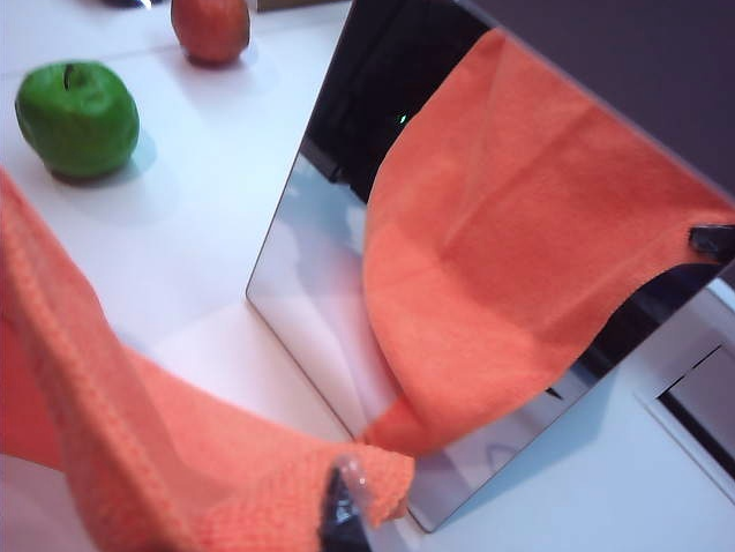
<question>How far away from the viewer does the apple at x=75, y=118 sit? Round it.</question>
<answer>0.36 meters.</answer>
<question>What's the depth of the red fruit at x=211, y=27 in this frame? Round it.</question>
<answer>0.48 meters.</answer>
<question>Tell me how far into the scene pixel x=569, y=350 sits, measured from the camera. Round it.</question>
<answer>0.21 meters.</answer>
<question>Which has the larger distance to the camera, pixel x=42, y=504 or pixel x=49, y=43?</question>
<answer>Pixel x=49, y=43.</answer>
<question>Tell me if pixel x=556, y=124 is farther away than pixel x=159, y=206.</question>
<answer>Nope.</answer>
<question>How far do you reckon the apple at x=75, y=118 is from pixel x=248, y=253? Round it.</question>
<answer>0.15 meters.</answer>
<question>I need to know if pixel x=636, y=370 is closer than 0.5 meters to the camera.</question>
<answer>Yep.</answer>
